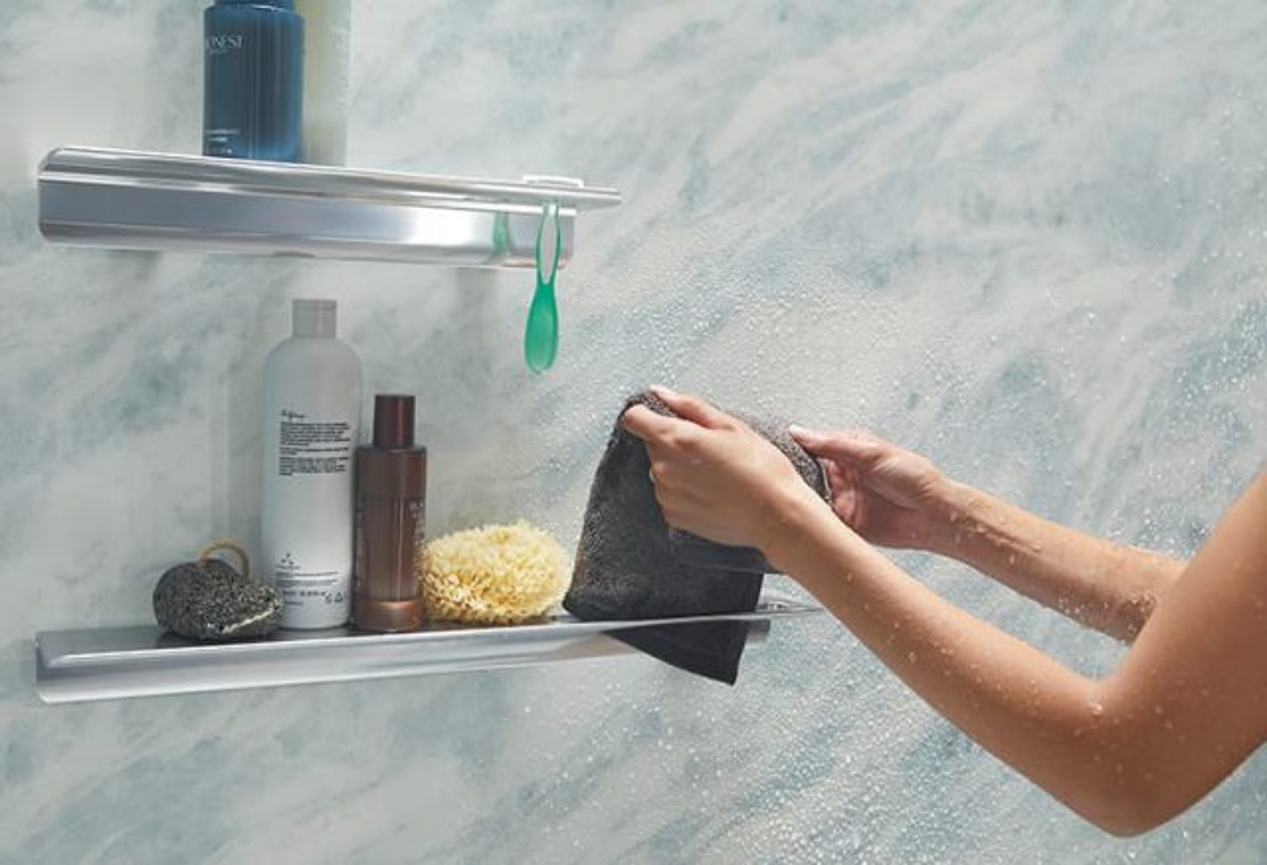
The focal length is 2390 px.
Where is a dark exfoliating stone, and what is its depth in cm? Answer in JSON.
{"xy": [216, 602], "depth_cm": 155.3}
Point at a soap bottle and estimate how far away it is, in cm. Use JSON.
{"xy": [309, 468], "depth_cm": 160.0}
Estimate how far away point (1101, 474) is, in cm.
199.2
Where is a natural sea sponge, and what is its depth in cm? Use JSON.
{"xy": [493, 575], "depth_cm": 164.4}
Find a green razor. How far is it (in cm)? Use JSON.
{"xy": [545, 293], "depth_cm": 165.1}
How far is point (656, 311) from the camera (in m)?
1.77
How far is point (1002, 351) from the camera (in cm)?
193.2
